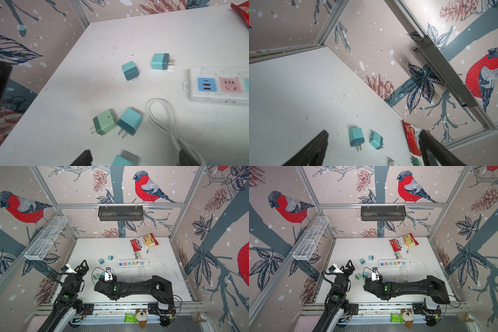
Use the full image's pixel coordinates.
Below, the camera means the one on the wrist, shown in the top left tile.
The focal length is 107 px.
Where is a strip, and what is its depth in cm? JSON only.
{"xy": [205, 97], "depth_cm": 22.2}
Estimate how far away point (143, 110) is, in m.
0.268
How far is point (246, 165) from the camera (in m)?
0.177
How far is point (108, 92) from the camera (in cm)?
32.4
